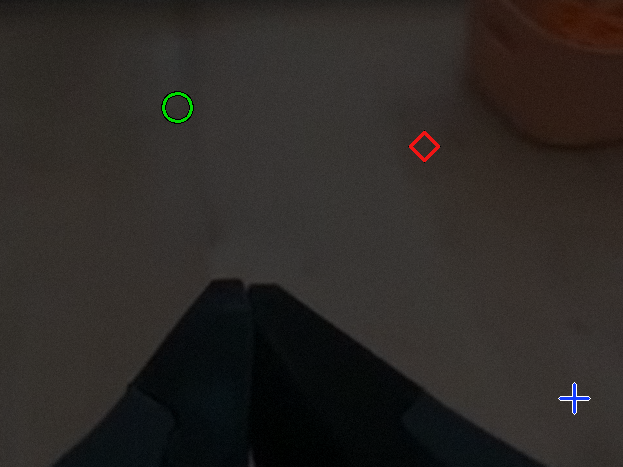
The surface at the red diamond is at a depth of 40.3 centimeters.
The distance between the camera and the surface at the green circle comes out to 40.3 centimeters.
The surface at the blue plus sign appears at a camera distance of 30.7 centimeters.
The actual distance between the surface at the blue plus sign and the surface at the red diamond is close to 14.0 centimeters.
